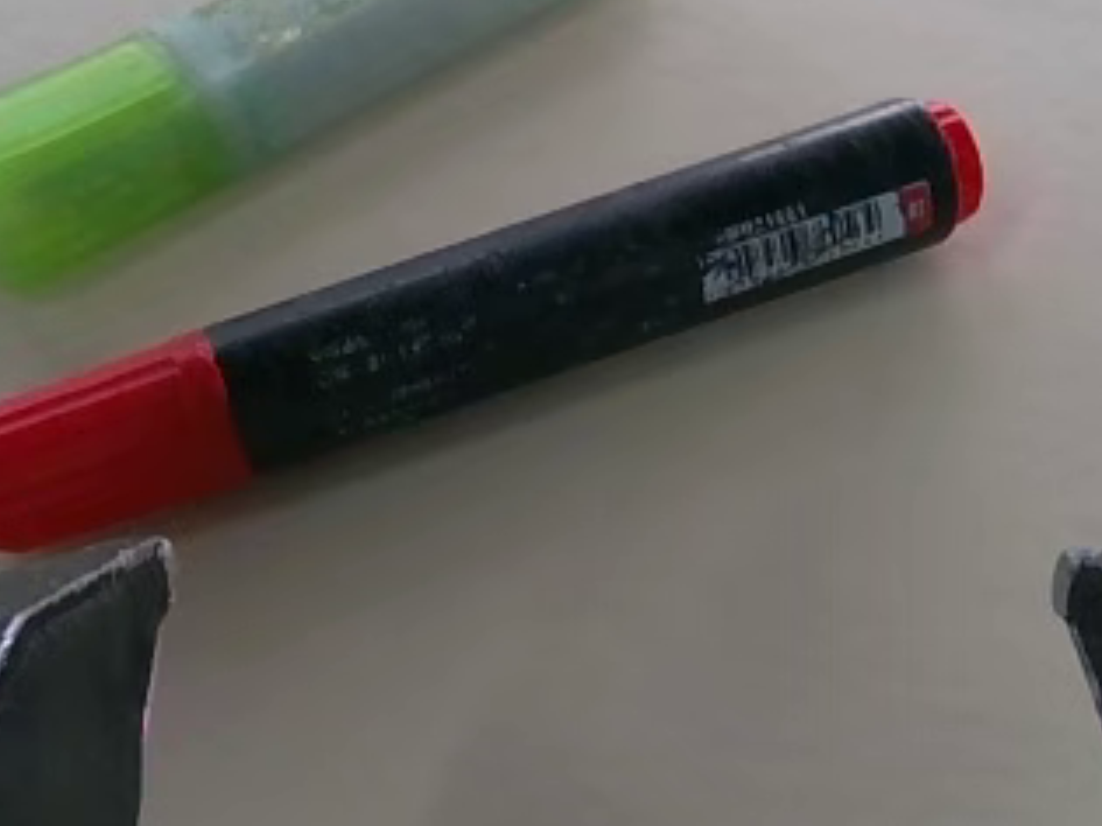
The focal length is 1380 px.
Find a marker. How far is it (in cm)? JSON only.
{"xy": [169, 425], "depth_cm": 14.6}
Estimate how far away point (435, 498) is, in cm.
15.0
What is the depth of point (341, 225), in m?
0.17
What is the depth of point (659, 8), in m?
0.19
